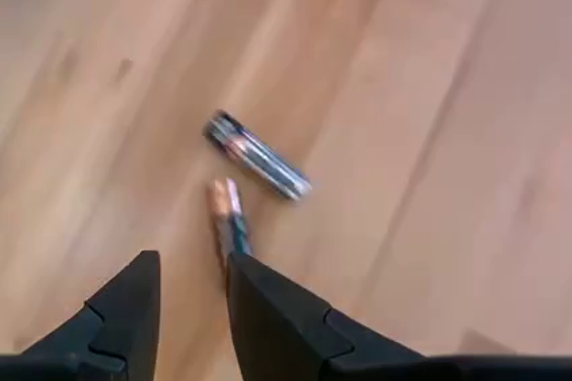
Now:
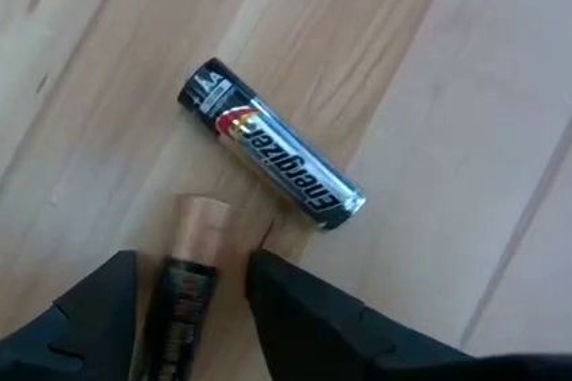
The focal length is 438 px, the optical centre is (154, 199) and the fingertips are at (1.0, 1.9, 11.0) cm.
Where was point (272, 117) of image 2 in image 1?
[257, 143]
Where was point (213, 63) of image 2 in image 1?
[223, 114]
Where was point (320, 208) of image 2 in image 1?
[288, 191]
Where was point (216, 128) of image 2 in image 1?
[226, 149]
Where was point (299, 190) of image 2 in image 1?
[275, 182]
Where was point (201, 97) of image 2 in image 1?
[217, 133]
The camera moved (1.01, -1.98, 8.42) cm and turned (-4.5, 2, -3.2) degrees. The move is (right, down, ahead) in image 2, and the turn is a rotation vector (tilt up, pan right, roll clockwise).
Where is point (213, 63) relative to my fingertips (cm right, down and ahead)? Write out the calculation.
In image 1: (223, 114)
Lens distortion: small, but the parallax is too slight for a reliable depth
Depth by eye ≈ 9.1 cm
Right of the camera = (x - centre x) · depth / focal length = (213 - 154) · 9.1 / 438 = 1.2 cm
Down from the camera = (y - centre y) · depth / focal length = (63 - 199) · 9.1 / 438 = -2.8 cm
From the fingertips = (right, down, depth) - fingertips = (1.2, -2.8, 9.1) - (1.0, 1.9, 11.0) = (0.2, -4.7, -1.9) cm
Between the fingers? no
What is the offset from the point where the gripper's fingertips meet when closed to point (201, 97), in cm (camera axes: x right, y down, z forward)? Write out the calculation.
In image 1: (217, 133)
Lens distortion: small
Corrected for the turn = (217, 133) rotated by (4.5, -2, 3.2) degrees = (207, 101)
Parallax in x = 207 - 201 = 6 px, too small to triangulate
Depth by eye ≈ 9.1 cm
Right of the camera = (x - centre x) · depth / focal length = (201 - 154) · 9.1 / 438 = 1.0 cm
Down from the camera = (y - centre y) · depth / focal length = (97 - 199) · 9.1 / 438 = -2.1 cm
From the fingertips = (right, down, depth) - fingertips = (1.0, -2.1, 9.1) - (1.0, 1.9, 11.0) = (0.0, -4.0, -1.9) cm
Between the fingers? no
